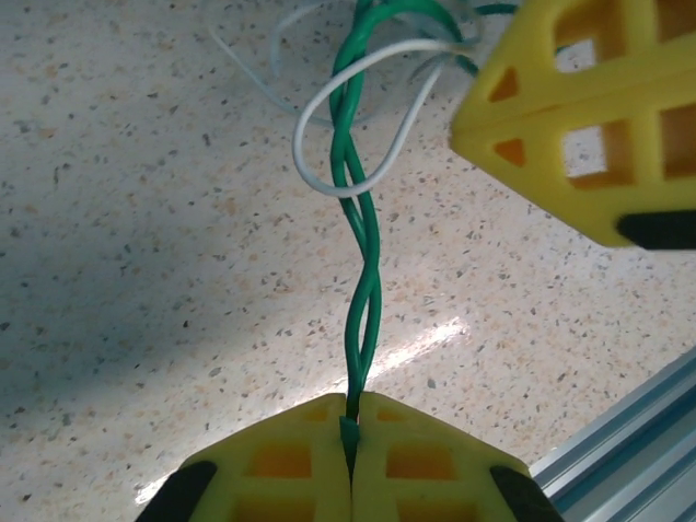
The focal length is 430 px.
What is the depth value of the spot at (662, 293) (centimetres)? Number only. 23.1
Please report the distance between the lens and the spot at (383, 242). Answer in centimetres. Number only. 17.3
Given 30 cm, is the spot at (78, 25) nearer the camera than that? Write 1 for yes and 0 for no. 1
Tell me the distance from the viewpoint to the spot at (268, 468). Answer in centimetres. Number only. 7.2
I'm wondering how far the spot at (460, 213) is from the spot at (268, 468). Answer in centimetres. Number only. 14.1
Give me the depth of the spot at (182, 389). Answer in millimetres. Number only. 147
